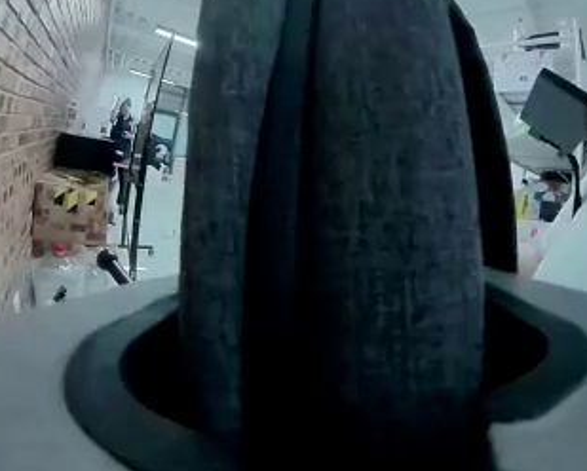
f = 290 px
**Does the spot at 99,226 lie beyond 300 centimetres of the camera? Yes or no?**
no

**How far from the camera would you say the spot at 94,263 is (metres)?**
1.725 metres

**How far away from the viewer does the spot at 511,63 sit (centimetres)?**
99.6 centimetres

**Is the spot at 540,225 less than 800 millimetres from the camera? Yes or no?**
no

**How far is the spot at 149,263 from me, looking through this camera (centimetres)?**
271.1 centimetres

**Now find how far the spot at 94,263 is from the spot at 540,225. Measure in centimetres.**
247.8 centimetres

